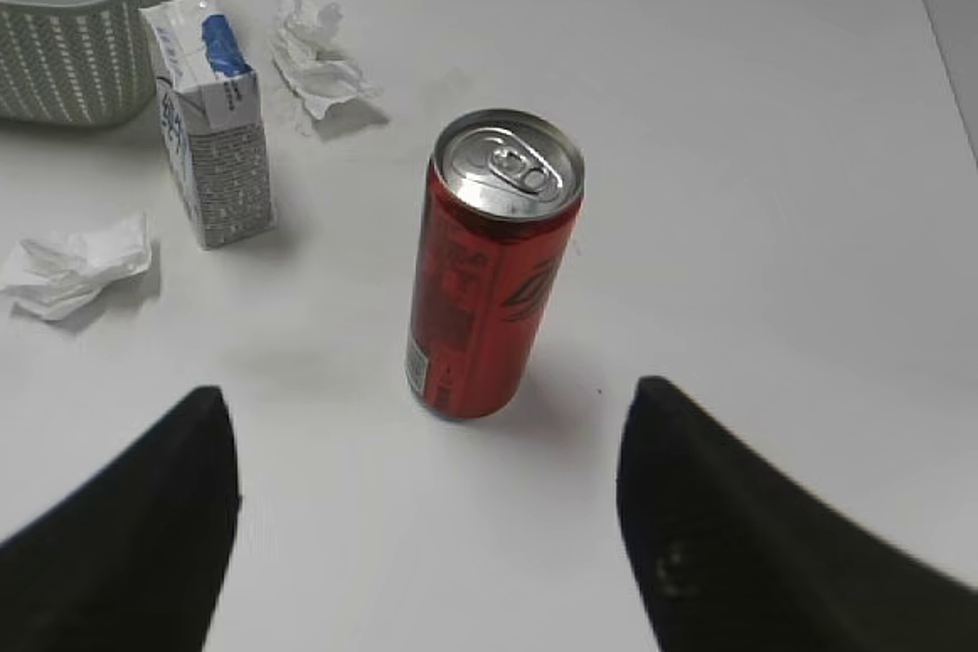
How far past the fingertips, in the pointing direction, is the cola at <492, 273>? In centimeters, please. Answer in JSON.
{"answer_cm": 15.9}
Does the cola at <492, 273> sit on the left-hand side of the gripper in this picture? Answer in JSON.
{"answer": false}
